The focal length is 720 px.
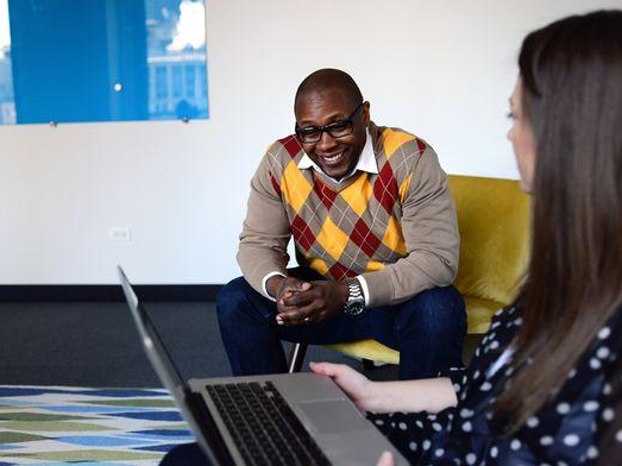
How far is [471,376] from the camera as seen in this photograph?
101 centimetres

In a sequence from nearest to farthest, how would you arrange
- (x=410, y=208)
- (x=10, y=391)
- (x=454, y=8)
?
(x=410, y=208) → (x=10, y=391) → (x=454, y=8)

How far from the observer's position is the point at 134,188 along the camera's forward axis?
3.84m

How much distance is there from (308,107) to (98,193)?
2.23 meters

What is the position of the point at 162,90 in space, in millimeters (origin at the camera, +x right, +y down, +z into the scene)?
(-765, -732, 3727)

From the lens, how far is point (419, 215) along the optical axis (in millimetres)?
1958

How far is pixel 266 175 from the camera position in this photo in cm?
209

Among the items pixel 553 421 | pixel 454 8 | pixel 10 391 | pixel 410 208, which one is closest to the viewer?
pixel 553 421

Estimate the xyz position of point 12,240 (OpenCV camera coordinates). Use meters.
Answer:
(-1.63, 0.04, 3.96)

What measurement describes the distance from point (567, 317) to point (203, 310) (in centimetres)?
313

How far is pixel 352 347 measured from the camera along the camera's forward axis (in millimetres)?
1997

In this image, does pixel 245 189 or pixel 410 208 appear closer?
pixel 410 208

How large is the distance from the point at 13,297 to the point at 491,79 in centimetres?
281

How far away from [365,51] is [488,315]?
192cm

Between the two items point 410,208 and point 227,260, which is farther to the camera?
point 227,260

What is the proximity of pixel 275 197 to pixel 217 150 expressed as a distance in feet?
5.73

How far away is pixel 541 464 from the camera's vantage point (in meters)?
0.80

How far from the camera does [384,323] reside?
1.92 metres

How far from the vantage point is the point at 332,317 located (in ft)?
6.39

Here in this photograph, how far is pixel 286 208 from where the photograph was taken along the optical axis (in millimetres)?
2104

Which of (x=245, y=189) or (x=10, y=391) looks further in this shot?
(x=245, y=189)

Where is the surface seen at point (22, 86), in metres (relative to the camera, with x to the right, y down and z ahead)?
(-1.51, -0.77, 3.79)

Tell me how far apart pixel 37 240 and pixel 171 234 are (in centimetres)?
75
